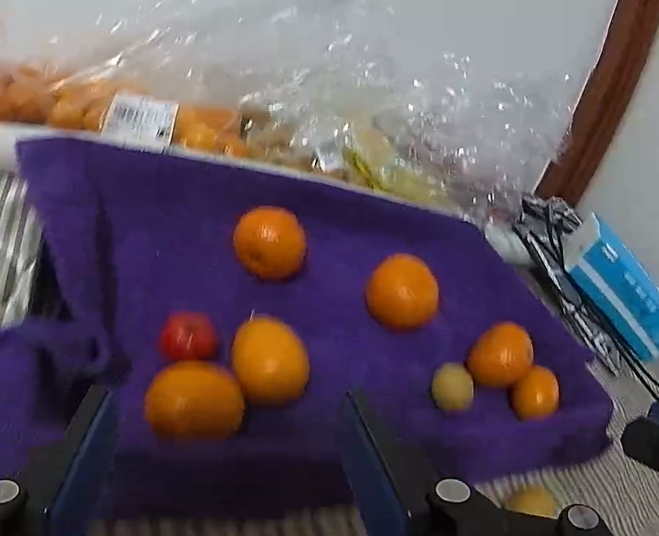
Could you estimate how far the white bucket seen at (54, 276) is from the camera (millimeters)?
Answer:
I can't see the white bucket here.
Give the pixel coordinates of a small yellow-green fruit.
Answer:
(453, 385)
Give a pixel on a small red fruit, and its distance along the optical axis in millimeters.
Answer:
(188, 336), 187 millimeters
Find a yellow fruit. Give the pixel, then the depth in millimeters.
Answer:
(530, 502), 199 millimeters
